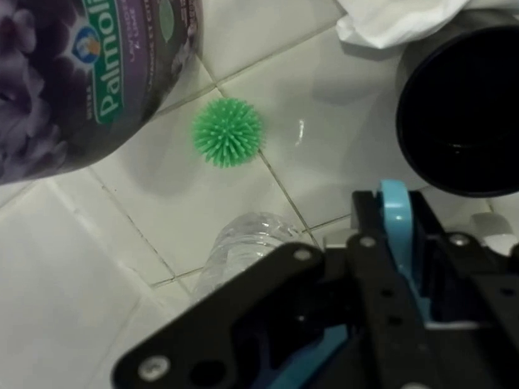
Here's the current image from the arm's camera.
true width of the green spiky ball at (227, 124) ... 0.04 metres
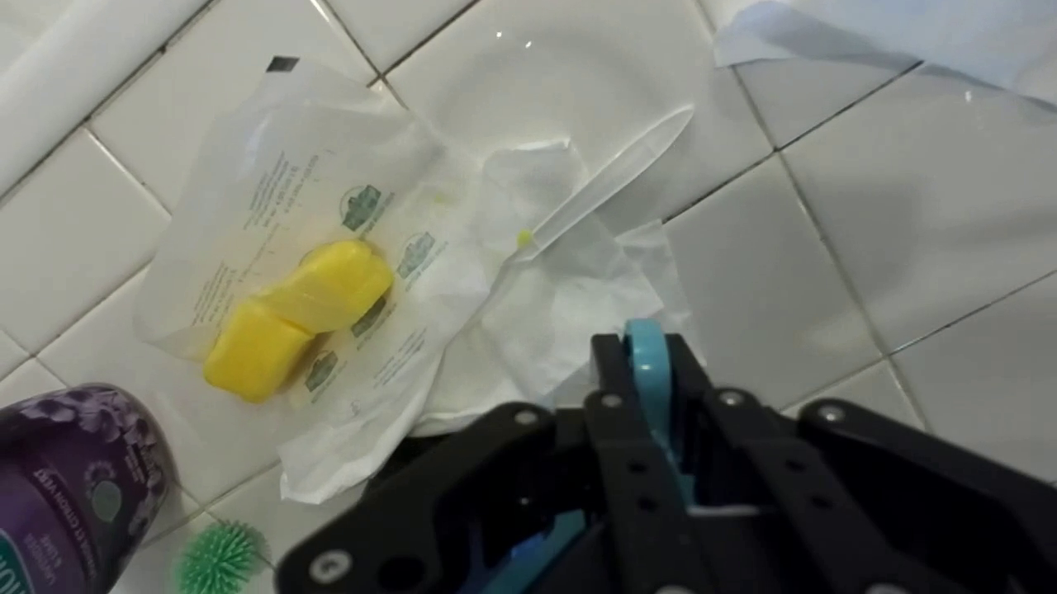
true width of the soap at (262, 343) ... 0.03 metres
